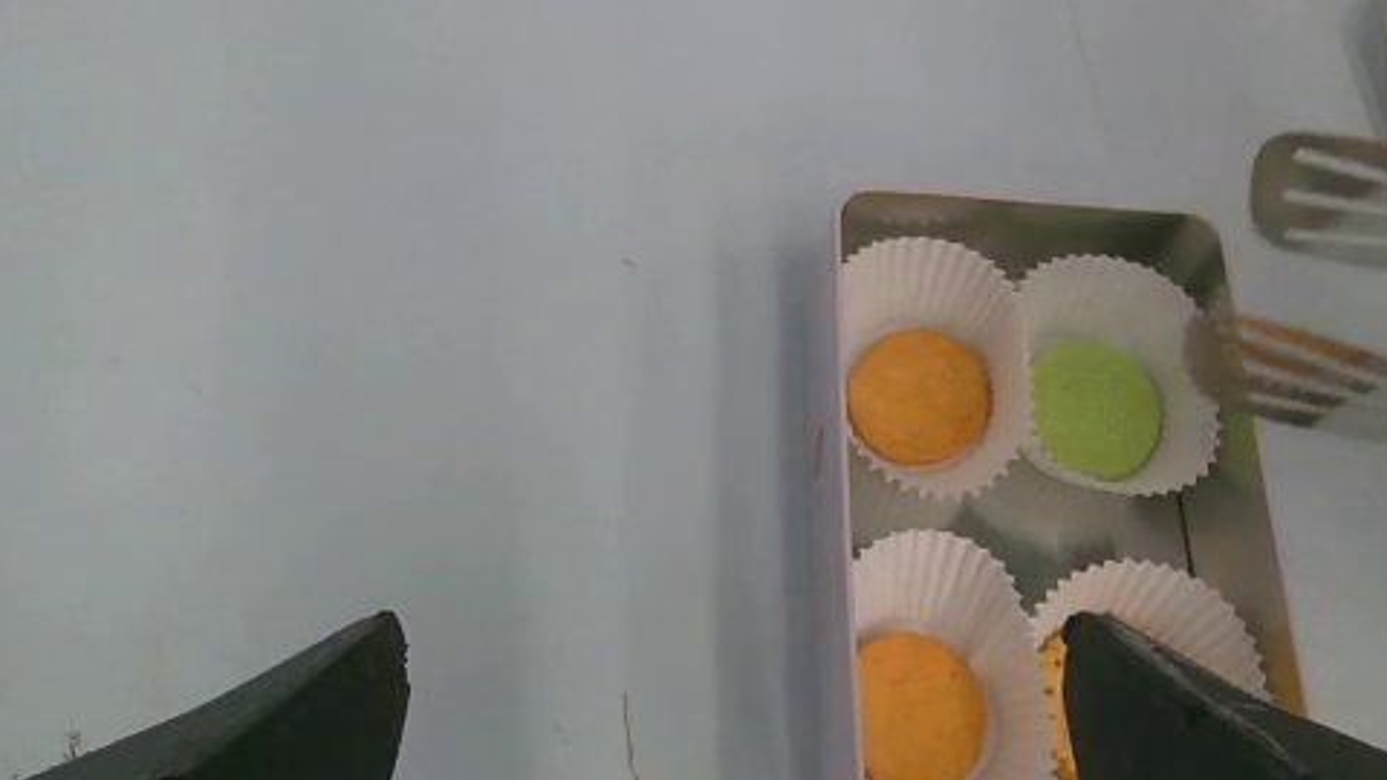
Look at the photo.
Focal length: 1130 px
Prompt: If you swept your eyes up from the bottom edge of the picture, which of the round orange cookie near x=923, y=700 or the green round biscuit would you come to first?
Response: The round orange cookie.

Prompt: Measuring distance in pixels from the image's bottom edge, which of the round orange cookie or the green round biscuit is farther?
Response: The green round biscuit.

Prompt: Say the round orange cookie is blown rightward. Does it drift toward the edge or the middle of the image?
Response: The edge.

